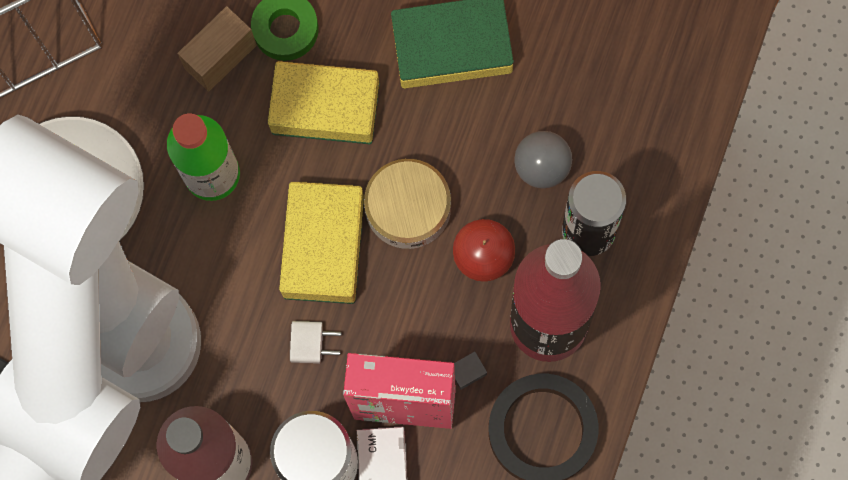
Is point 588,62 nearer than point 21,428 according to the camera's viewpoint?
No

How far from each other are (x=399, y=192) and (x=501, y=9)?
0.215m

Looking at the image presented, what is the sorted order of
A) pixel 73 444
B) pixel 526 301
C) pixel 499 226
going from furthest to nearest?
pixel 499 226, pixel 526 301, pixel 73 444

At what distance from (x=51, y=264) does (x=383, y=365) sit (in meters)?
0.401

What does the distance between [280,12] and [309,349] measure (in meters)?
0.350

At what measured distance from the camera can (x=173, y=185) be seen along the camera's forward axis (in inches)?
73.51

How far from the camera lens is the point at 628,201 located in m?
1.852

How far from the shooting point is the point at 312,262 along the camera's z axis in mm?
1805

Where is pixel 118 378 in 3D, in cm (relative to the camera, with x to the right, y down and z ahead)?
(-29.3, 13.3, 178.9)

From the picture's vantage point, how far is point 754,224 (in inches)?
100.22

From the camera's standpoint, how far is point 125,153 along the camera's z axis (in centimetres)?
184.6

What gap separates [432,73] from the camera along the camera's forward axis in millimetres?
1854

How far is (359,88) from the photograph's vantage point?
72.67 inches

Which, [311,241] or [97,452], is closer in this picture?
[97,452]

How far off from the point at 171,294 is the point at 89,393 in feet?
0.574

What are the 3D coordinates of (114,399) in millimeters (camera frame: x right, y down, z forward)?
(-249, 129, 1504)

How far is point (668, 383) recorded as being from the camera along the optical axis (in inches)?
98.40
